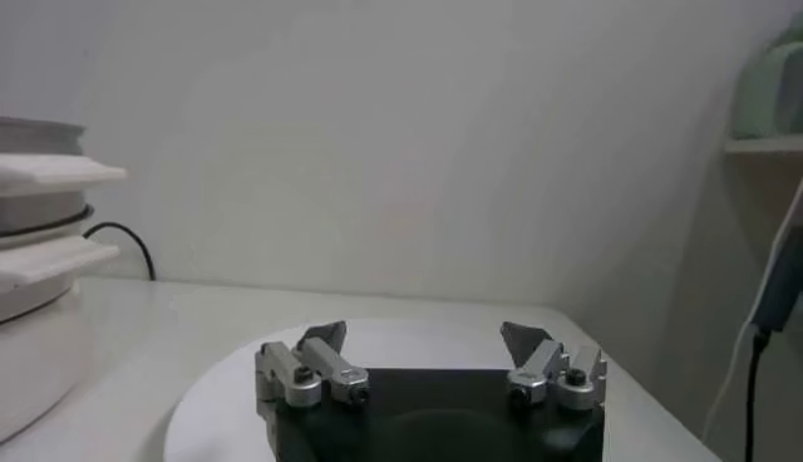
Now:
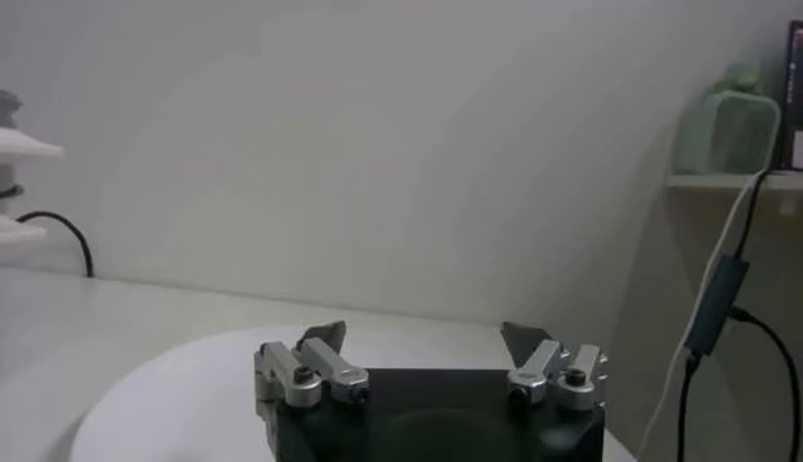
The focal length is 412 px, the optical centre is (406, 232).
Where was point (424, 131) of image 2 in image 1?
[460, 115]
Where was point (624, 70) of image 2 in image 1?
[672, 32]
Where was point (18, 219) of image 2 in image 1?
[86, 233]
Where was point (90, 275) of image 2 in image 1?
[153, 278]
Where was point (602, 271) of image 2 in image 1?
[656, 248]
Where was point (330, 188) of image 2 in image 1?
[369, 181]
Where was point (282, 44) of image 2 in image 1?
[313, 40]
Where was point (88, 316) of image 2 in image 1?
[155, 319]
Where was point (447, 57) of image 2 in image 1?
[479, 36]
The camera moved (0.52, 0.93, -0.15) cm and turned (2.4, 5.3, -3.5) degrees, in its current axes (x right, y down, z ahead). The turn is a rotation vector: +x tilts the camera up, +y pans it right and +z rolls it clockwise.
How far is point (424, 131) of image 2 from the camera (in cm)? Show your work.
Same point in image 1: (460, 115)
Lens distortion: small
With the camera's turn undone = (460, 115) rotated by (-2.4, -5.3, 3.5) degrees = (428, 137)
Shift in y = 137 − 131 = 6 px, too small to triangulate
Depth ≈ 60.4 cm
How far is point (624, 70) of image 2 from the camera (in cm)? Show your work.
Same point in image 1: (672, 32)
Lens distortion: small
With the camera's turn undone = (672, 32) rotated by (-2.4, -5.3, 3.5) degrees = (627, 77)
Shift in y = 77 − 70 = 7 px, too small to triangulate
Depth ≈ 61.8 cm
